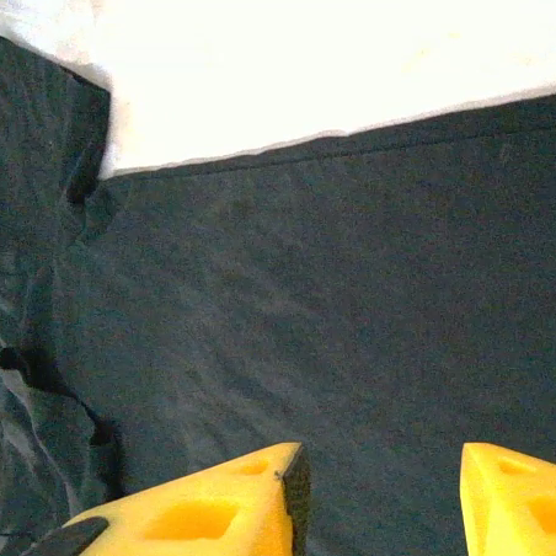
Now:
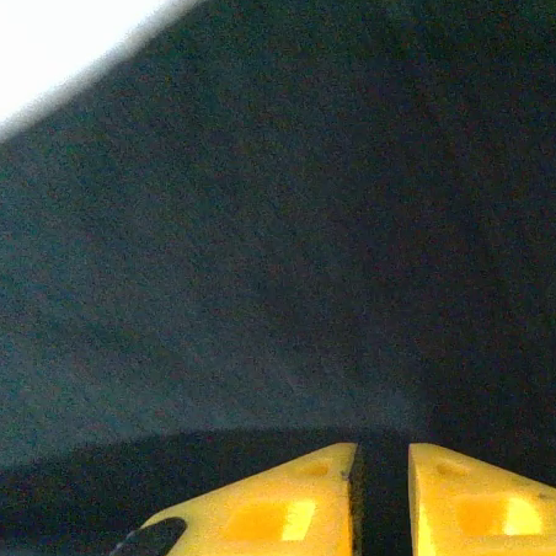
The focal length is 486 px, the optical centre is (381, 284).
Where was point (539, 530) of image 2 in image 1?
on the gripper
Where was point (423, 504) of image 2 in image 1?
on the gripper
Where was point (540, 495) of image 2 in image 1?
on the gripper
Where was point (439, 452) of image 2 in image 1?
on the gripper
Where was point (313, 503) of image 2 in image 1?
on the gripper
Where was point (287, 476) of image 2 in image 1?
on the gripper
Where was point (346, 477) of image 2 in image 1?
on the gripper
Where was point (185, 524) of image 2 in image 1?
on the gripper
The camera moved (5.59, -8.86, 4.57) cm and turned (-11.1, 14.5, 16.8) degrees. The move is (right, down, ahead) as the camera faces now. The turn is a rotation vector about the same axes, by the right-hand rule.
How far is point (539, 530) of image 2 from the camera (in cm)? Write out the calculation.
Match in image 1: it moves with the camera, so can't triangulate
Depth ≈ 6.2 cm
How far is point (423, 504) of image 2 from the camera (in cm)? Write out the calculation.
Match in image 1: it moves with the camera, so can't triangulate
Depth ≈ 6.7 cm
